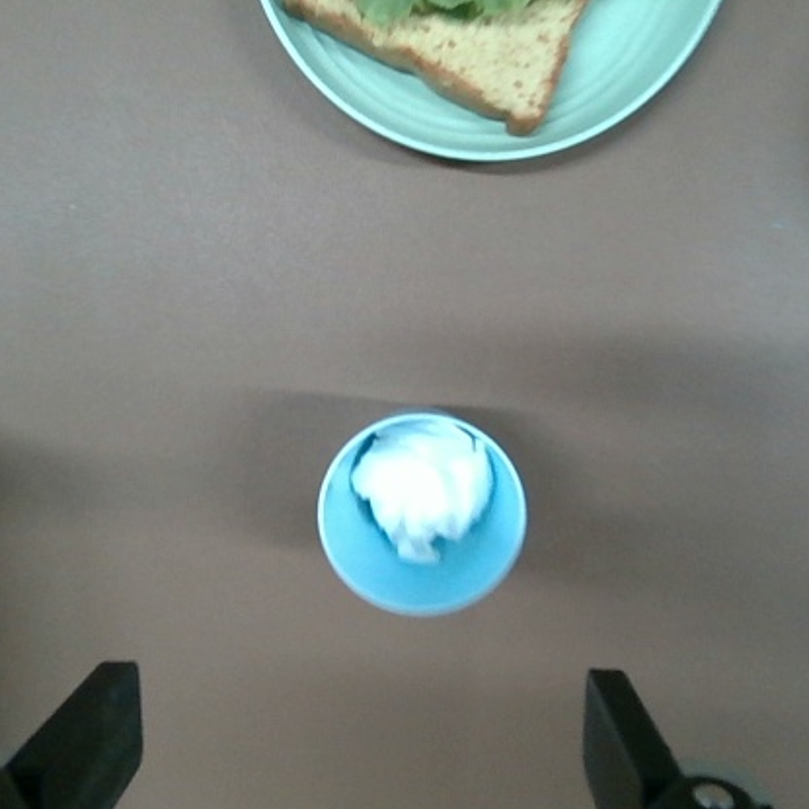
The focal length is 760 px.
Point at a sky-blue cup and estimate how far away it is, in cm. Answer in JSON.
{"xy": [476, 562], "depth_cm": 30.5}
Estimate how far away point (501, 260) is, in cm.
34.5
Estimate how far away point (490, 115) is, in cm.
32.0
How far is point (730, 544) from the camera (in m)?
0.370
